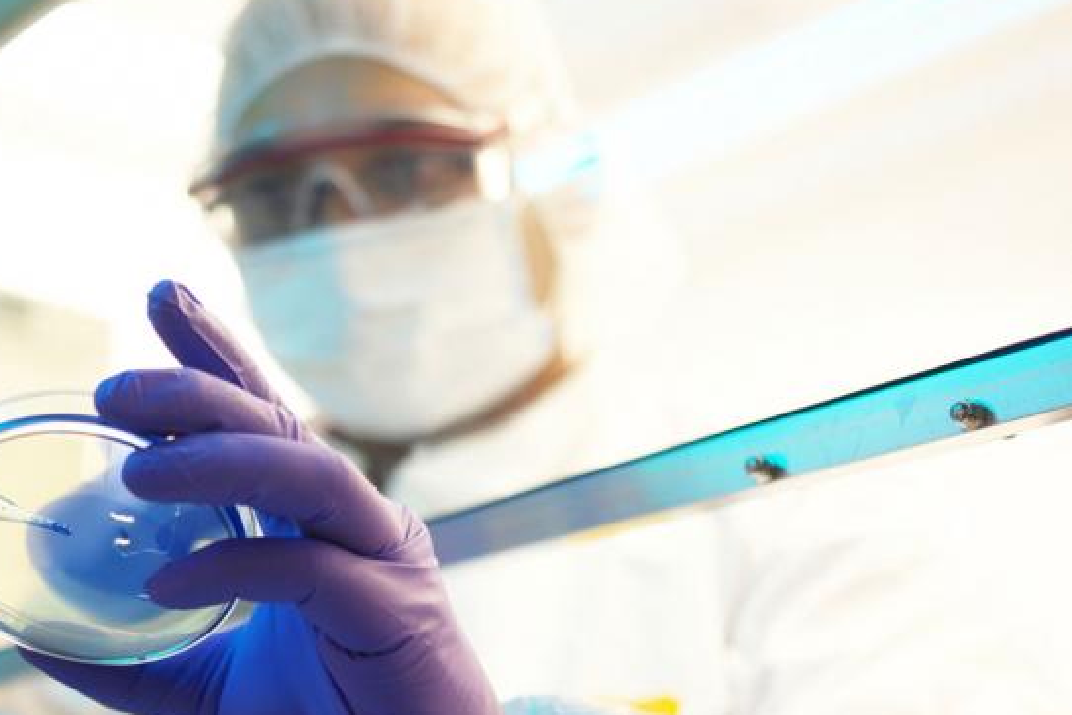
**Could you estimate how far the white face mask located at (401, 315) is from the camera? Give it in cm.**
75.2

**Compute the real length of the safety goggles located at (352, 173). Give it in cm.**
14.1

**From where this photo was taken, how far away is the safety goggles located at (352, 173)? Give it in cm.**
75.8

**Range to the purple nitrile glove located at (332, 643)? Give it in cm.**
48.8

**Roughly how far is the purple nitrile glove located at (332, 643) from the safety goggles located at (352, 173) in the actual scene? Give it in cm.**
32.8

